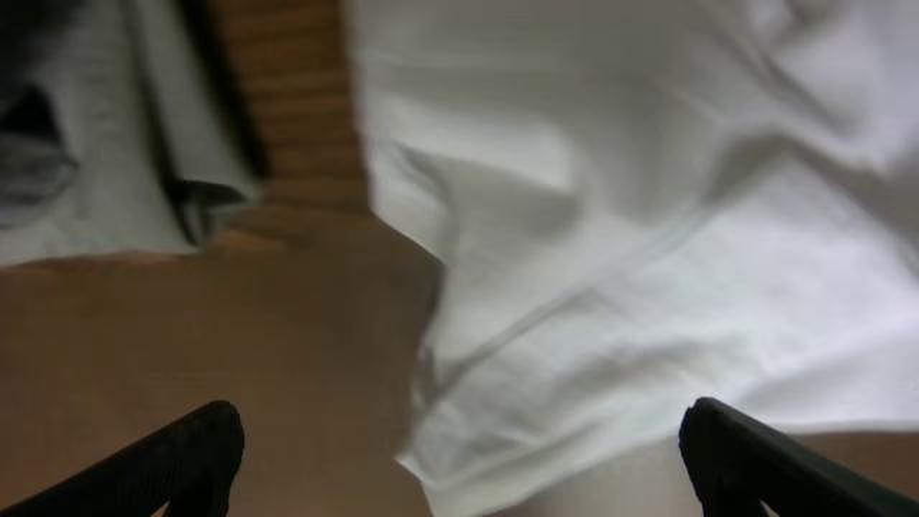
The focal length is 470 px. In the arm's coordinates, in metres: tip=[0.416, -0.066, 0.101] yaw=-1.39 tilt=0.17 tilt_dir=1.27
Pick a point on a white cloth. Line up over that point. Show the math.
White cloth: at (642, 157)
Going straight down, the gripper lands at: (500, 243)
Gap right in the picture ≈ 0.052 m
Gap up in the picture ≈ 0.038 m
Picture right, in the arm's axes = (cos(yaw), sin(yaw)) = (cos(-1.39), sin(-1.39)) = (0.180, -0.984)
Picture up, in the arm's axes = (-sin(yaw), cos(yaw)) = (0.984, 0.180)
Move = gap right × picture right + gap up × picture up = 0.052 × (0.180, -0.984) + 0.038 × (0.984, 0.180) = (0.047, -0.044) m
Goal = tip + move = (0.416, -0.066) + (0.047, -0.044) = (0.463, -0.110) m
Distance to move = √(0.047² + (-0.044)²) = 0.064 m
Lined up to begin with (within 0.02 m)? 0.064 ≥ 0.02, so no
